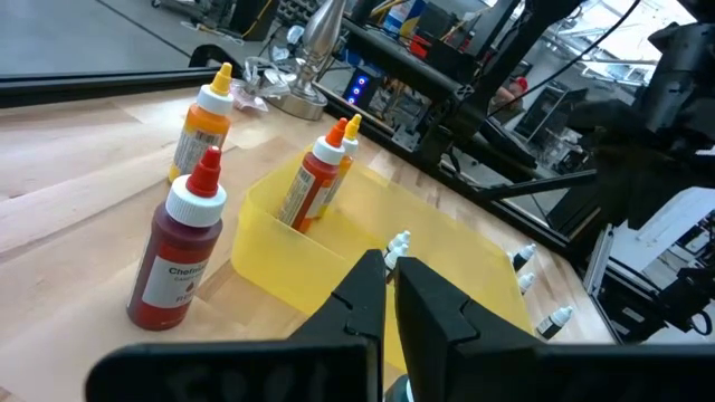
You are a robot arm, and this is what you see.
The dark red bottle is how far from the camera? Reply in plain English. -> 193 millimeters from the camera.
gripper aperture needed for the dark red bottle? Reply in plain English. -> Around 34 millimeters across.
